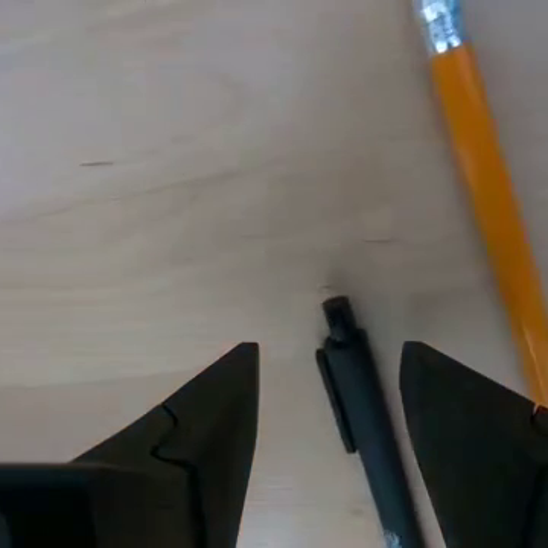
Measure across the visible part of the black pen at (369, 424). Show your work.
Actual span ~ 1.3 cm
Opposite edges: (340, 433), (389, 418)
Span in the image = sqrt((389 - 340)**2 + (433 - 418)**2) = 51 px
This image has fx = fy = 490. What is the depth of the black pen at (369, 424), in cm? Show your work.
Depth = focal length * actual span / span in the image = 490 * 1.3 / 51 = 12.5 cm
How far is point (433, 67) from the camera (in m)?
0.089
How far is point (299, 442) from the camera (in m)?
0.130
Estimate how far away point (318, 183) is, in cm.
10.3
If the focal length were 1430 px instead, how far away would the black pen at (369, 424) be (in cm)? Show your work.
Depth = focal length * actual span / span in the image = 1430 * 1.3 / 51 = 36.5 cm
